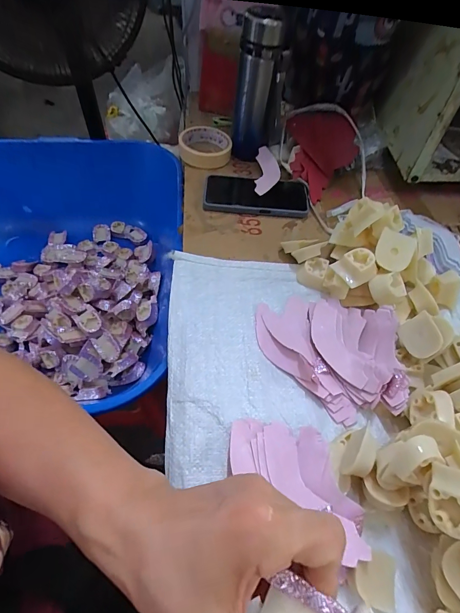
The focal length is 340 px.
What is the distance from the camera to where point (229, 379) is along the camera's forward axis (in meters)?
0.367

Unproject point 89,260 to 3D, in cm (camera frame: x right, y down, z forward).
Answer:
(-30.7, -10.0, 73.6)

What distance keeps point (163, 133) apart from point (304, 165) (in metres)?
1.013

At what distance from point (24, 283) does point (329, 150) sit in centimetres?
62.0

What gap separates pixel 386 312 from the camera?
38.5 centimetres

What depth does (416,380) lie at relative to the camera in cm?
35.0

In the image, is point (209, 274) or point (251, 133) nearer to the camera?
point (209, 274)

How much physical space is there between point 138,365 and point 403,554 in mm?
435

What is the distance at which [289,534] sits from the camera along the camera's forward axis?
155 mm

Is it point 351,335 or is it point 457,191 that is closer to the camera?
point 351,335

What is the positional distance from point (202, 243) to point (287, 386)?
25.1cm

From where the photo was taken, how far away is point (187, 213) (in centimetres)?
50.5

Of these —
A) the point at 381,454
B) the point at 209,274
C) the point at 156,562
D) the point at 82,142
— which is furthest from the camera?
the point at 82,142

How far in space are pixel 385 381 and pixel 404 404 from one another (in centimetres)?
2.7

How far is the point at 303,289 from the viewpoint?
444mm

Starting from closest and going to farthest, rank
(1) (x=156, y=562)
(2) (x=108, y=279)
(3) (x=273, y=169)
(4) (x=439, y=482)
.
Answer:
(1) (x=156, y=562)
(4) (x=439, y=482)
(3) (x=273, y=169)
(2) (x=108, y=279)

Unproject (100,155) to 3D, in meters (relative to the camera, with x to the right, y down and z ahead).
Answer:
(-0.287, -0.333, 0.751)

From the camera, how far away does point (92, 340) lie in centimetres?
56.2

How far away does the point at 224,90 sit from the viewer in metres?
0.681

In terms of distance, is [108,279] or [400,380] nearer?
[400,380]

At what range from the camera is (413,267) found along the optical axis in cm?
42.2

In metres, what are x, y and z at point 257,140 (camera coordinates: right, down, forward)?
(0.049, -0.287, 0.589)

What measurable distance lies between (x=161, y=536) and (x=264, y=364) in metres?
0.231
